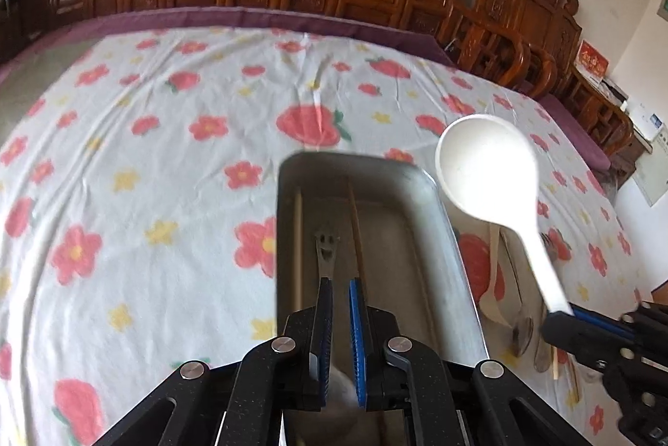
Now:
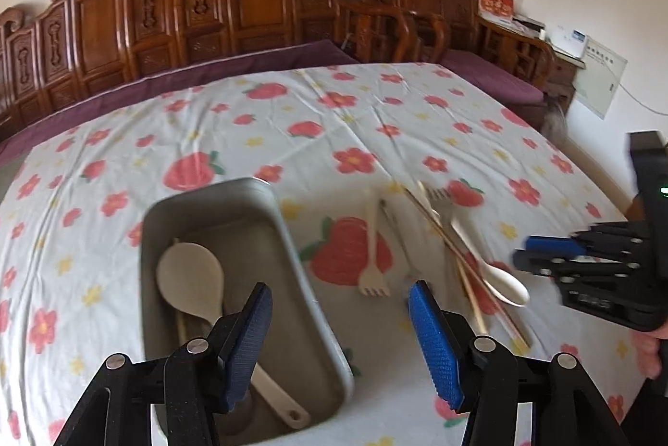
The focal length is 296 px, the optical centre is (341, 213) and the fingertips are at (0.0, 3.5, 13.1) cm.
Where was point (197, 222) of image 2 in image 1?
[323, 187]
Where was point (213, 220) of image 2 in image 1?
[343, 191]
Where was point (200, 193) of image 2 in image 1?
[348, 160]
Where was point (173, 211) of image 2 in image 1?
[310, 168]
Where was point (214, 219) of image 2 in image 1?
[344, 190]
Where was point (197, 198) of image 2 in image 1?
[346, 164]
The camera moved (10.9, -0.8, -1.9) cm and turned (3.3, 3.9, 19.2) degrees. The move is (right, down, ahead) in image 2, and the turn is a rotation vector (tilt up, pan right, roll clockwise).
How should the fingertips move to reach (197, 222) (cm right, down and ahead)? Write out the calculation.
Match in image 1: (323, 187)
Lens distortion: too large to triangulate
Depth by eye ≈ 26.5 cm
Right of the camera ≈ -14.1 cm
Down from the camera ≈ 0.8 cm
Offset = (right, down, depth) - fingertips = (-14.1, 0.8, 26.5) - (0.0, 3.5, 13.1) = (-14.1, -2.7, 13.4) cm
Between the fingers? no
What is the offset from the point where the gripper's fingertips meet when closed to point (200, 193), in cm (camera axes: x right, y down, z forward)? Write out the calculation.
Match in image 1: (348, 160)
Lens distortion: too large to triangulate
Depth by eye ≈ 24.6 cm
Right of the camera ≈ -12.8 cm
Down from the camera ≈ -1.8 cm
Offset = (right, down, depth) - fingertips = (-12.8, -1.8, 24.6) - (0.0, 3.5, 13.1) = (-12.8, -5.3, 11.5) cm
Between the fingers? no
